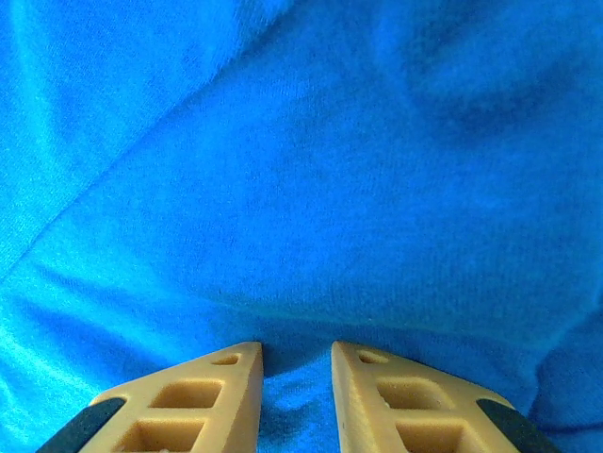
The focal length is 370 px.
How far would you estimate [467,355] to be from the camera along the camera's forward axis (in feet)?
0.253

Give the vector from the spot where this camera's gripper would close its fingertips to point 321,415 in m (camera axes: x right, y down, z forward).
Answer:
(0.005, 0.017, 0.005)

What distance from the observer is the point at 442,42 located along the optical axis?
0.058 m

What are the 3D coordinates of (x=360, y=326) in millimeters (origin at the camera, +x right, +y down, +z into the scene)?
(14, 23, 83)

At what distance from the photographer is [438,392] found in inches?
2.67

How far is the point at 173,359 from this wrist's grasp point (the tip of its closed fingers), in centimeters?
3.8

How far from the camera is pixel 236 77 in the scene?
70 mm

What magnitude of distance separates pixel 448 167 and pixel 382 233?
0.017 m

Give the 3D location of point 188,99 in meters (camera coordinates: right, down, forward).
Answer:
(-0.023, -0.025, 0.075)

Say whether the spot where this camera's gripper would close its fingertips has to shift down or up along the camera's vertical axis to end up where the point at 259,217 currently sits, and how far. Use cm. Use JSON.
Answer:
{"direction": "up", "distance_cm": 3.5}

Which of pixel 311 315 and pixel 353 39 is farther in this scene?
pixel 311 315

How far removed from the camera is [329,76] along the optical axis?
0.065m

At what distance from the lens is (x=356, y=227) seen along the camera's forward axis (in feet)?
0.237

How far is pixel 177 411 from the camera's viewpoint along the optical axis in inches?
2.38

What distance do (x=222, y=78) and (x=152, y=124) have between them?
0.020m

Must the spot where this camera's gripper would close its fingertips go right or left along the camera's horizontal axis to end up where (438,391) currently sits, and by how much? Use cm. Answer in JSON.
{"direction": "right", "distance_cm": 2.5}

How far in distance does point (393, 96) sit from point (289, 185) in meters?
0.025

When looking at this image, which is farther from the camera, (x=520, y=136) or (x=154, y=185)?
(x=154, y=185)

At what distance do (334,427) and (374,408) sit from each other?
1.73 inches

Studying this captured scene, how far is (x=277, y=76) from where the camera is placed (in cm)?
6.7

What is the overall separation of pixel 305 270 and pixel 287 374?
37 mm

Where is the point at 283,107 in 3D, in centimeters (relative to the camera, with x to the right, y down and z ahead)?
(-0.3, -2.2, 6.9)

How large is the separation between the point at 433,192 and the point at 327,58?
3.0 cm

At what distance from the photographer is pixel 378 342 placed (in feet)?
0.274
